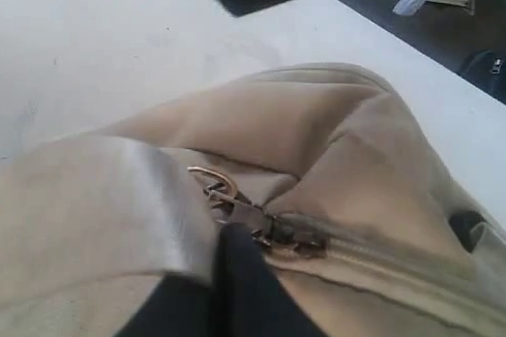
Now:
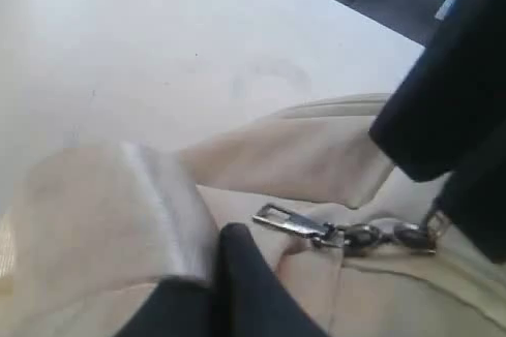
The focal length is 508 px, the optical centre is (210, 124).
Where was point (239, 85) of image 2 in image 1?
[210, 61]
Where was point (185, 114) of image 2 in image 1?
[153, 88]
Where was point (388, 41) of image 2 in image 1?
[359, 26]
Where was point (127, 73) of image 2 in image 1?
[92, 43]
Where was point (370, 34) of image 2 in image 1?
[342, 17]
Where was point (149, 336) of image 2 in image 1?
on the gripper
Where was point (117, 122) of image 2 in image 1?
[80, 94]
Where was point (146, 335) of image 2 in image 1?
on the gripper
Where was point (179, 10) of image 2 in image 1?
out of view
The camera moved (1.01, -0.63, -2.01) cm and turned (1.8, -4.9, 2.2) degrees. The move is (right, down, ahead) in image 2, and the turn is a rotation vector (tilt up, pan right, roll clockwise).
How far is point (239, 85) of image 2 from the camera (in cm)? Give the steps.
Match in image 1: (210, 61)
Lens distortion: small
Without the rotation = (210, 61) rotated by (-1.8, 4.9, -2.2) degrees = (251, 76)
Disparity in x = 251 - 239 = 12 px
Pixels from centre = 251 - 210 = 41 px
Depth = (focal length × move right - pixels from centre × move ahead) / disparity = (508 × 1.01 - 41 × (-2.01)) / 12 = (513.08 - (-82.41)) / 12 = 595.49 / 12 = 49.6 cm
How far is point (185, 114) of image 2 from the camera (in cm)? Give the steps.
Match in image 1: (153, 88)
Lens distortion: small
Without the rotation = (153, 88) rotated by (-1.8, 4.9, -2.2) degrees = (196, 106)
Disparity in x = 196 - 185 = 11 px
Pixels from centre = 196 - 210 = -14 px
Depth = (focal length × move right - pixels from centre × move ahead) / disparity = (508 × 1.01 - (-14) × (-2.01)) / 11 = (513.08 - 28.14) / 11 = 484.94 / 11 = 44.1 cm
